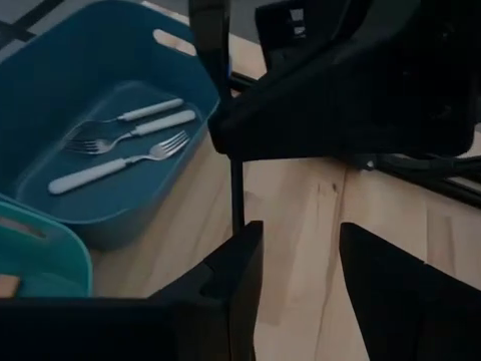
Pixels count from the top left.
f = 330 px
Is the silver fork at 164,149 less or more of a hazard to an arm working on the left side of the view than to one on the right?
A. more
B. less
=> A
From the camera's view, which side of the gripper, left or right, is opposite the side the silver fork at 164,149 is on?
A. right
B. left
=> A
